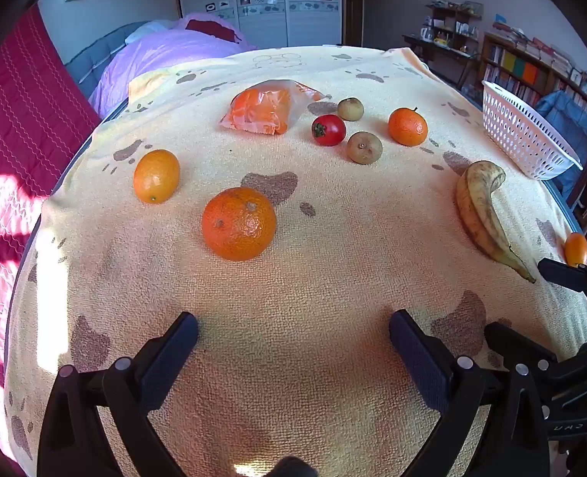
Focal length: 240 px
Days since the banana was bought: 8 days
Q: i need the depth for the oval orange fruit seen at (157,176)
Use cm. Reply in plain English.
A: From the lens, the oval orange fruit seen at (157,176) is about 14.4cm away.
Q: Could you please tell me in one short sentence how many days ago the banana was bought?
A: The banana was bought 8 days ago.
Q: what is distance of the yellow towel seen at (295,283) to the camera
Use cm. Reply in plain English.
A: From where the picture was taken, the yellow towel seen at (295,283) is about 12.2cm away.
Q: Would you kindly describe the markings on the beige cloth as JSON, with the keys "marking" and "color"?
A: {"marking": "paw prints", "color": "brown"}
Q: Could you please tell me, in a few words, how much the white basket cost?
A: Sorry, I can't tell its price.
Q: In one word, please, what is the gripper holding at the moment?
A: Nothing
